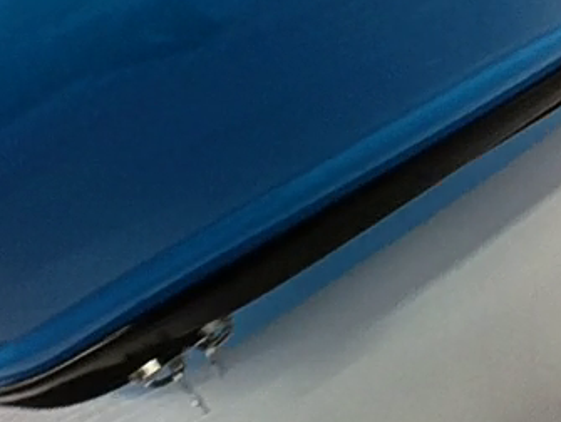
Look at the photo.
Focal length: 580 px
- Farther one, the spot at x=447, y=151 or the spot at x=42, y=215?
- The spot at x=447, y=151
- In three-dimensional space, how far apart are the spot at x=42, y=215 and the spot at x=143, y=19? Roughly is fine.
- 37 millimetres
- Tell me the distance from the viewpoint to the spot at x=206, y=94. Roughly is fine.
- 88 millimetres
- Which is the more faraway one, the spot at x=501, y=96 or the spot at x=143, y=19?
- The spot at x=501, y=96
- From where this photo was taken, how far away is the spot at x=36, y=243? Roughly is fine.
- 93 millimetres
